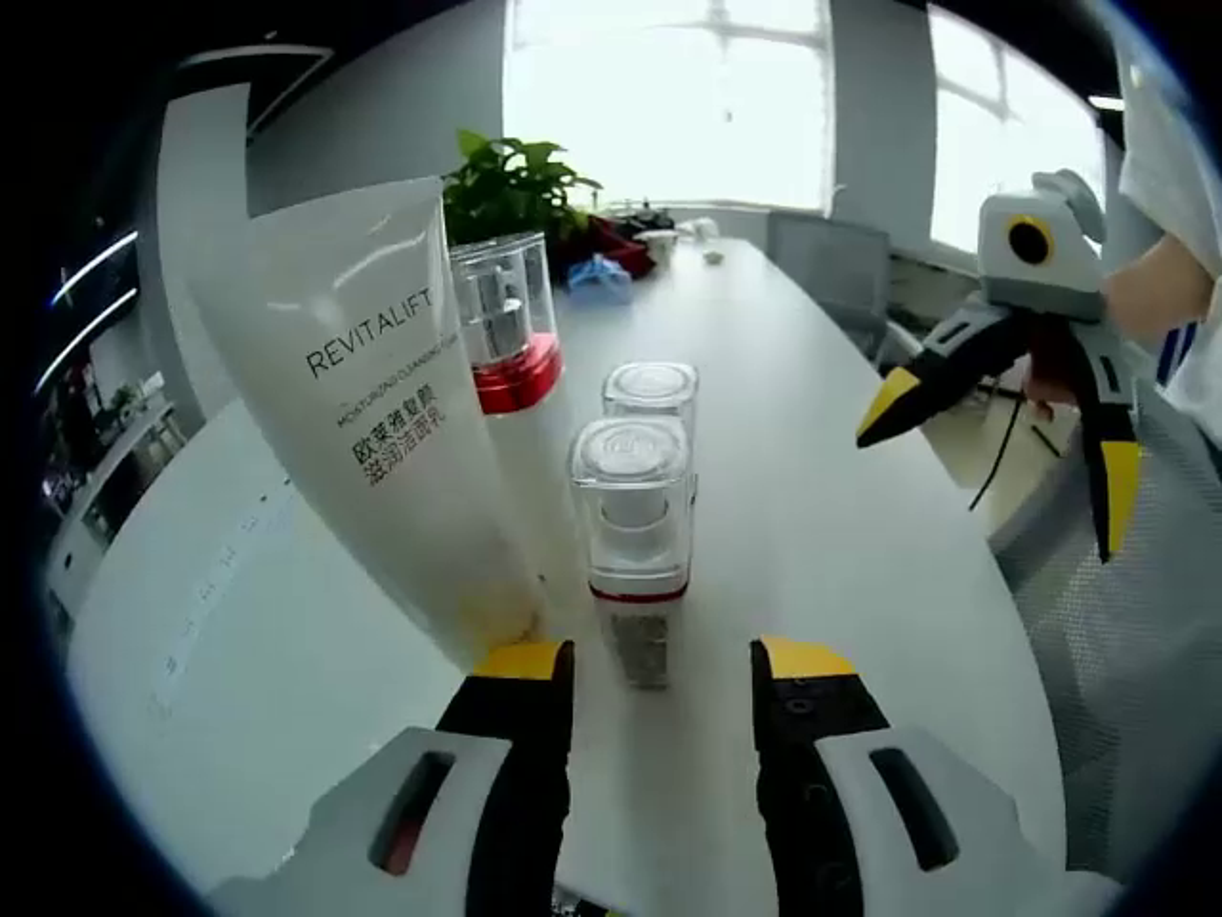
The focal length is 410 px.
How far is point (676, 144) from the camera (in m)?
1.561
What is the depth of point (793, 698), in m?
0.074
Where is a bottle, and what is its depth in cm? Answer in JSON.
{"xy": [631, 463], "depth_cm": 8.9}
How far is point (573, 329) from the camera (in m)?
0.521
